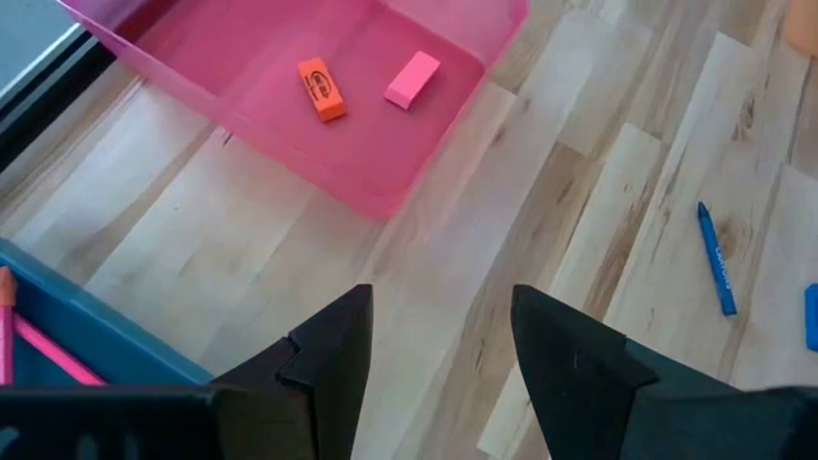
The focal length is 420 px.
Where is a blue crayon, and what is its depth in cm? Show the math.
Pixel: (716, 256)
Edges: (700, 202), (730, 315)
Size in the image = √((730 − 700)² + (315 − 202)²) = 117 px
True size ≈ 9.0 cm
Depth = focal length × true size / size in the image = 420 × 9.0 / 117 = 32.3 cm
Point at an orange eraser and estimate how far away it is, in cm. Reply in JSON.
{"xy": [324, 88], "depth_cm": 31.4}
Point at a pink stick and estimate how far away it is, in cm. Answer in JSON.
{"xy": [53, 358], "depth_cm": 24.4}
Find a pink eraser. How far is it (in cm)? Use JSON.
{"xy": [409, 78], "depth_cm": 32.5}
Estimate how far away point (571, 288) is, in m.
0.30
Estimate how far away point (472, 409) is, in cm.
26.9
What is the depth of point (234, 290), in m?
0.27
